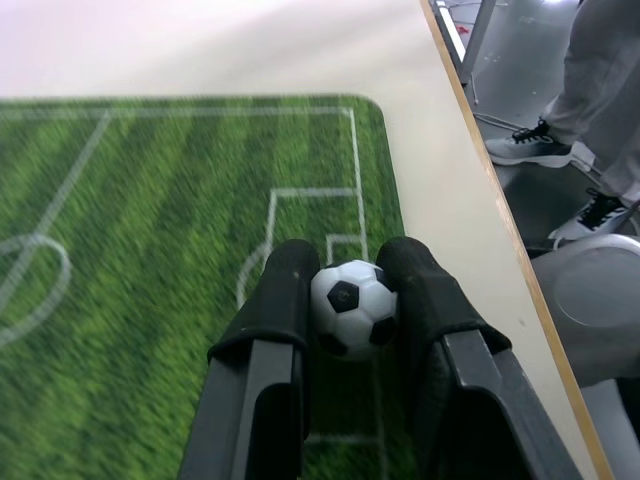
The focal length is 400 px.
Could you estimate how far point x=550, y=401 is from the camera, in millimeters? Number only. 96
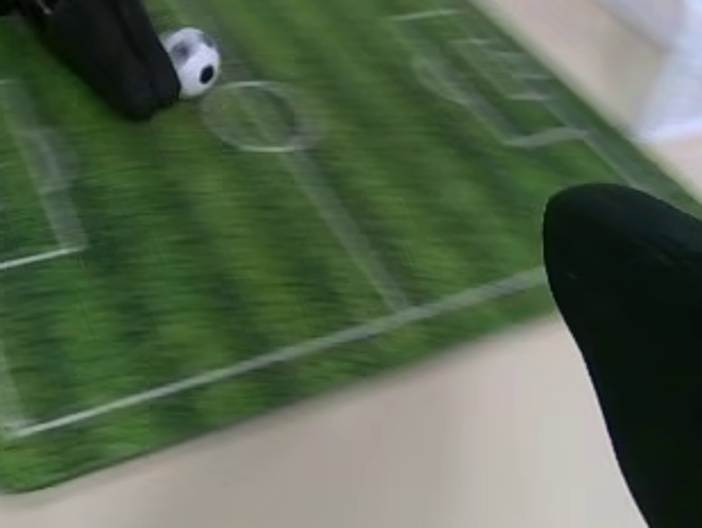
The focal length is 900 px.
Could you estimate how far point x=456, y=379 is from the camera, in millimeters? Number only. 232
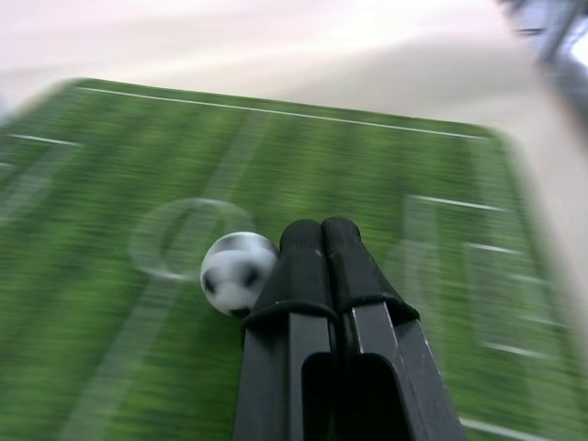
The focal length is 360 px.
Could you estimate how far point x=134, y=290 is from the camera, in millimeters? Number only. 113
